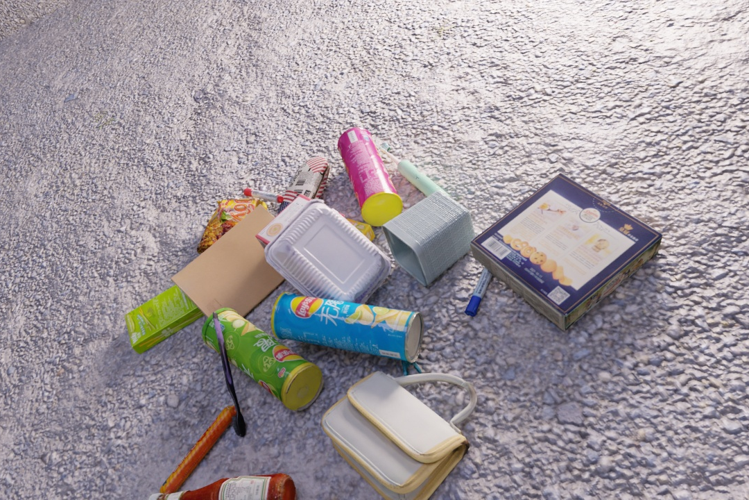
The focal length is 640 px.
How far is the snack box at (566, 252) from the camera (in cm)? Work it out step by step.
Edge pixels: (471, 247), (661, 235)
True size across the line of sight ≈ 26.7 cm
Size in the image = sqrt((661 - 471)^2 + (247 - 235)^2) = 190 px
Distance = focal length * true size / size in the image = 640 * 26.7 / 190 = 89.9 cm
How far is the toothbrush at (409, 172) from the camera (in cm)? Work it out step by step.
Edge pixels: (381, 142), (447, 196)
True size across the line of sight ≈ 15.2 cm
Size in the image = sqrt((447 - 381)^2 + (196 - 142)^2) = 85 px
Distance = focal length * true size / size in the image = 640 * 15.2 / 85 = 114.4 cm
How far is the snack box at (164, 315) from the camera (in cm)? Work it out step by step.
Edge pixels: (130, 341), (193, 302)
True size across the line of sight ≈ 13.2 cm
Size in the image = sqrt((193 - 130)^2 + (341 - 302)^2) = 74 px
Distance = focal length * true size / size in the image = 640 * 13.2 / 74 = 114.2 cm
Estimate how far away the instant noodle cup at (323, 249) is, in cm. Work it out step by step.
Edge pixels: (277, 216), (368, 298)
True size across the line of sight ≈ 18.9 cm
Size in the image = sqrt((368 - 277)^2 + (298 - 216)^2) = 122 px
Distance = focal length * true size / size in the image = 640 * 18.9 / 122 = 99.1 cm
